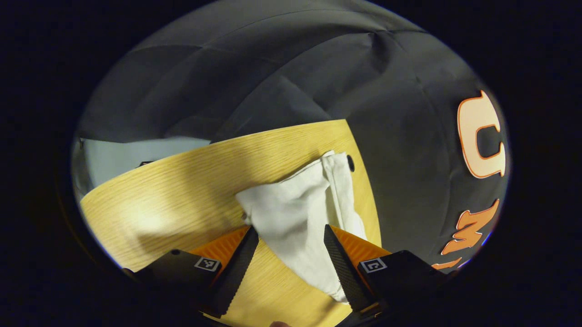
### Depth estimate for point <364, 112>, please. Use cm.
42.7 centimetres.

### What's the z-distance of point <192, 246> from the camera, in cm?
10.0 centimetres.

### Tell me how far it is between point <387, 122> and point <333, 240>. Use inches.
18.6 inches.

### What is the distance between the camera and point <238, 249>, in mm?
89 millimetres.

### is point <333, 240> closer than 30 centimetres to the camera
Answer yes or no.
Yes.

